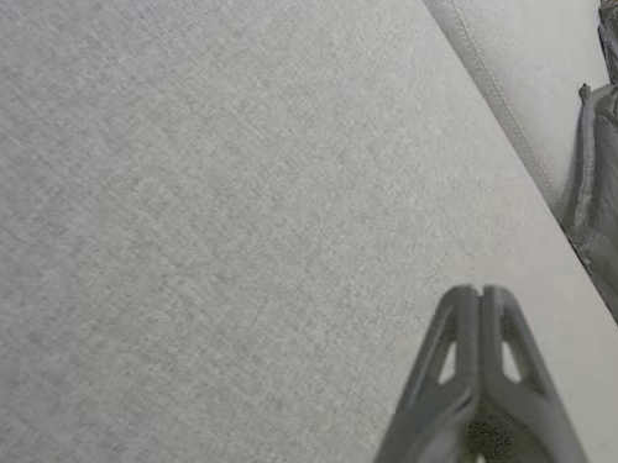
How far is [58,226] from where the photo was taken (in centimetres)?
17.0

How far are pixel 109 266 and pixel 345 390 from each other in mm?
92

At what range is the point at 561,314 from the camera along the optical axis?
1.300ft

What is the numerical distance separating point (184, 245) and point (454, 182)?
0.187 m

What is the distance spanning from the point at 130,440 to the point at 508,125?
551 mm

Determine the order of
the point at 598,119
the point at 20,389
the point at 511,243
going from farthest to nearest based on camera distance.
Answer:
1. the point at 598,119
2. the point at 511,243
3. the point at 20,389

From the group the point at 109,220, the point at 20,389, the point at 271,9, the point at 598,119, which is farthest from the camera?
the point at 598,119

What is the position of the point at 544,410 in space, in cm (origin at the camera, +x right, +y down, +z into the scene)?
(2.8, 2.2, 7.1)

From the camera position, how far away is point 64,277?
0.168 m

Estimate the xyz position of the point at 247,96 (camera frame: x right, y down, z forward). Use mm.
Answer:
(-21, -49, 233)

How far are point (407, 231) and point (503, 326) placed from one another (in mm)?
192

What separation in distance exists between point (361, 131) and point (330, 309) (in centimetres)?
9.1

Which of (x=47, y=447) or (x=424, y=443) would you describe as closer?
(x=424, y=443)

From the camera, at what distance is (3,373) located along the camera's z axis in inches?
6.03

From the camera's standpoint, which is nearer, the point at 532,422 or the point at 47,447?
the point at 532,422

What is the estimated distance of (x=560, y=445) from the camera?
66mm

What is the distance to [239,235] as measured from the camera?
21.0cm

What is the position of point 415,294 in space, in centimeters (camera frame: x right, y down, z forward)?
(4.7, 2.9, 27.0)

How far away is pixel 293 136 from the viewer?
0.800 feet

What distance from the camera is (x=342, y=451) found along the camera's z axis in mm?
215

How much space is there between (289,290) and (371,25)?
0.576 feet

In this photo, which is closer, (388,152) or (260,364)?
(260,364)

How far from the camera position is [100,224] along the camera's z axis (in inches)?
7.01
